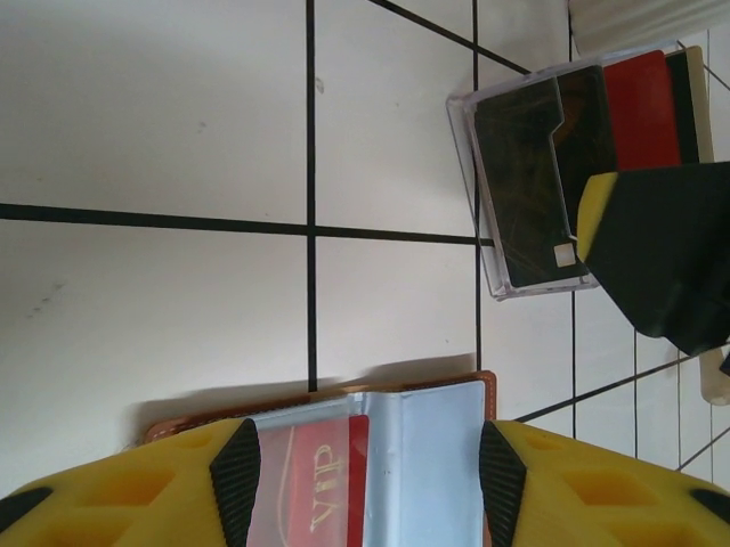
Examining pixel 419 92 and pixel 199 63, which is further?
pixel 419 92

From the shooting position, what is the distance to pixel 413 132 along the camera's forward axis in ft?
0.665

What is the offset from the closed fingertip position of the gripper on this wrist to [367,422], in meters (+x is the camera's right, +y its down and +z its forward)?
(0.001, 0.022, 0.080)

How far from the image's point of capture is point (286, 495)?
0.492 ft

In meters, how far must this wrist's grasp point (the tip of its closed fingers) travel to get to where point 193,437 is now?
0.035

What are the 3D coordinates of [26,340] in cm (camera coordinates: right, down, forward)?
(-8.7, 1.7, 11.5)

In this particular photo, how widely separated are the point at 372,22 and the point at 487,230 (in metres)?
0.113

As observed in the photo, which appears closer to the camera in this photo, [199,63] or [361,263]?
[199,63]

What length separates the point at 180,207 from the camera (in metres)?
0.140

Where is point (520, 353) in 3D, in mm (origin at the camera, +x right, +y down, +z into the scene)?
(89, 44, 255)

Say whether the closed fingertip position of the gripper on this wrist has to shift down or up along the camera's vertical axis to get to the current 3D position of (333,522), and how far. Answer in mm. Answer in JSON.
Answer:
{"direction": "down", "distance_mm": 54}

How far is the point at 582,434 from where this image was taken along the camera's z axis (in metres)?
0.301

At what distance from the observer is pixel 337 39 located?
0.177 meters

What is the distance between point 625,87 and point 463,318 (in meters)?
0.135

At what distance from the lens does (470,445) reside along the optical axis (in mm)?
210

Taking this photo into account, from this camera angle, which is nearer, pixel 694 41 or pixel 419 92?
pixel 419 92

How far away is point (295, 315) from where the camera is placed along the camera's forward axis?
6.50 inches

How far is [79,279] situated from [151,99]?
0.187 feet

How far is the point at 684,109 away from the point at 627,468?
0.232m

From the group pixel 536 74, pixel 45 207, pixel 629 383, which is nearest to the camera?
pixel 45 207

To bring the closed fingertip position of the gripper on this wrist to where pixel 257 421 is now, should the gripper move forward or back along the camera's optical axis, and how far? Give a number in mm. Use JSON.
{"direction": "forward", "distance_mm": 54}

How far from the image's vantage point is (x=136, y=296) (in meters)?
0.132

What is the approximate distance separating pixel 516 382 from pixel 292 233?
16.1 centimetres

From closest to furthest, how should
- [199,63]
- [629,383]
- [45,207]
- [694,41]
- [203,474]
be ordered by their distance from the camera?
[203,474]
[45,207]
[199,63]
[629,383]
[694,41]

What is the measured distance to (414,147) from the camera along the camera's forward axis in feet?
0.667

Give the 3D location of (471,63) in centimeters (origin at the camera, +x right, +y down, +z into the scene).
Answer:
(5.5, -10.9, 22.8)

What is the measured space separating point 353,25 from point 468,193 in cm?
9.4
